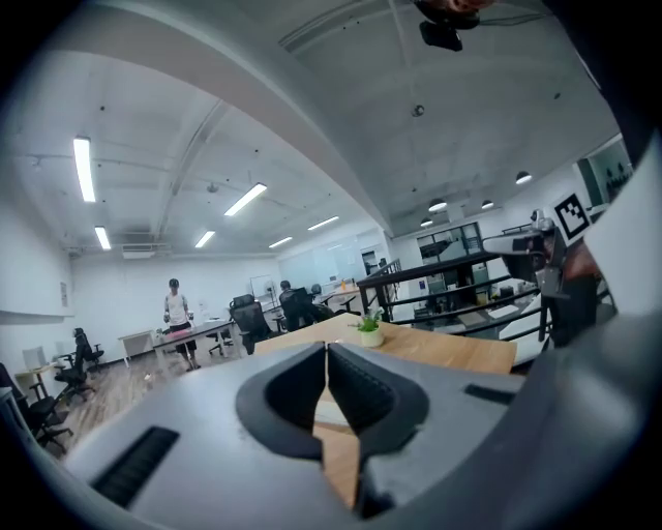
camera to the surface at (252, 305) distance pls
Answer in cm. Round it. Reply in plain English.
The estimated depth of the surface at (252, 305) from the camera is 222 cm.
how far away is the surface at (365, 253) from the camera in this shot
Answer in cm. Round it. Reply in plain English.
Along the camera's viewing axis, the surface at (365, 253) is 540 cm out.
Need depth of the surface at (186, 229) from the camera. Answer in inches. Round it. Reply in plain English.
Looking through the camera, the surface at (186, 229) is about 147 in away.
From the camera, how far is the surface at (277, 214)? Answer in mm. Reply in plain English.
The surface at (277, 214) is at a depth of 5117 mm.
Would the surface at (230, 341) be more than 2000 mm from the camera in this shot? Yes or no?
Yes
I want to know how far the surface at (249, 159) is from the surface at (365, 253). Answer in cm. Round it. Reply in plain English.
Between the surface at (249, 159) and the surface at (365, 253), the distance is 436 cm.
